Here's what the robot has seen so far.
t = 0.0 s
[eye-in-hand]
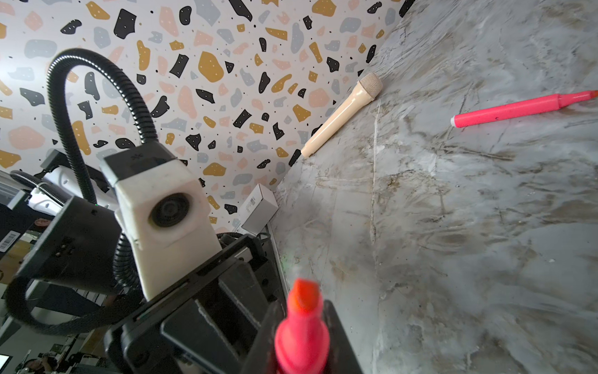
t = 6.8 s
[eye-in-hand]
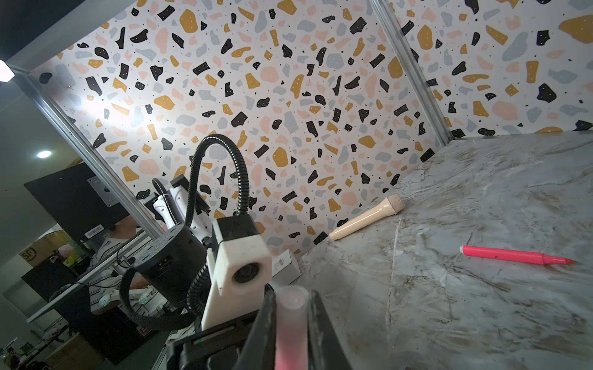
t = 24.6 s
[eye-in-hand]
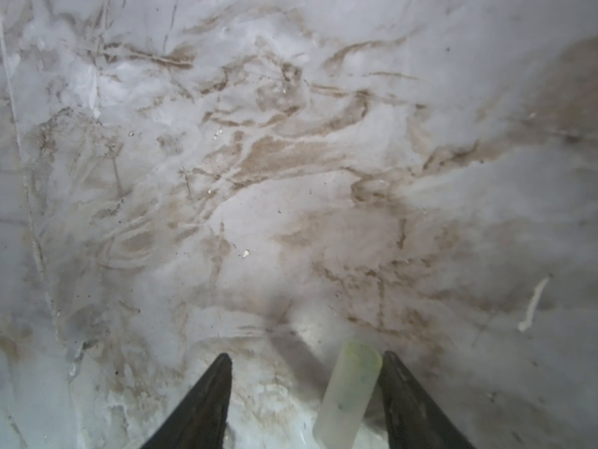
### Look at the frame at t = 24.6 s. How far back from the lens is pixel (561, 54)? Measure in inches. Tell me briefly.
Somewhere near 3.1 inches.

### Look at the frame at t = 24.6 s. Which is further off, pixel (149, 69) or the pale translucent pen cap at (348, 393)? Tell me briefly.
I think pixel (149, 69).

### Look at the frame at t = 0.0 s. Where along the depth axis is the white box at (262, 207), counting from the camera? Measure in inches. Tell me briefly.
About 22.7 inches from the camera.

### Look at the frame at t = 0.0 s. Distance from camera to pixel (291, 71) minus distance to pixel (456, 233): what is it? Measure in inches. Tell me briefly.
I'd say 14.8 inches.

